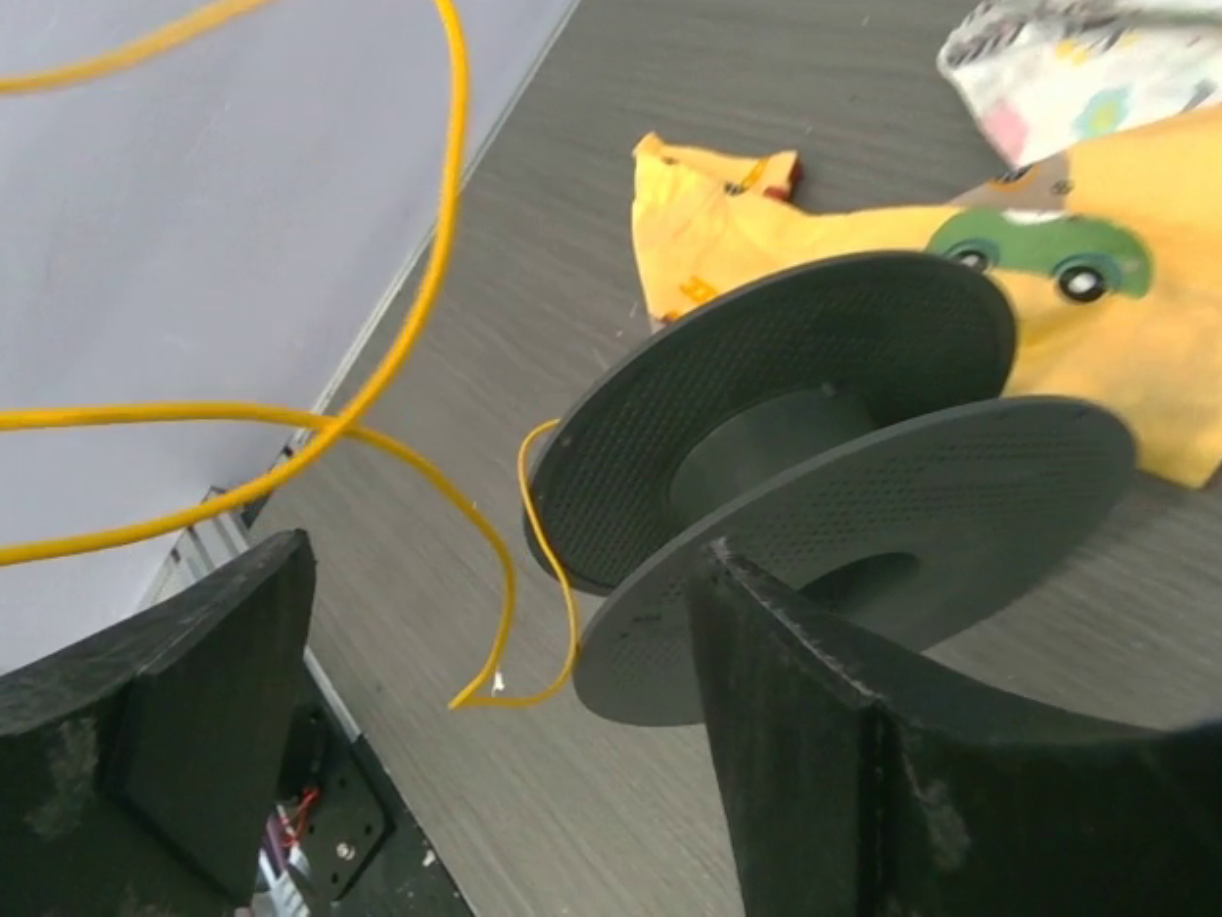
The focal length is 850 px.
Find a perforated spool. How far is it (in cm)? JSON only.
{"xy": [872, 324], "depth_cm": 27.8}
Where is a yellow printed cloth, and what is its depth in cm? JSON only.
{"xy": [1177, 324], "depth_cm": 31.9}
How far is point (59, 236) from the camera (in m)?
0.64
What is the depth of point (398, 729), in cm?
55.2
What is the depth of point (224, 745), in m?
0.11
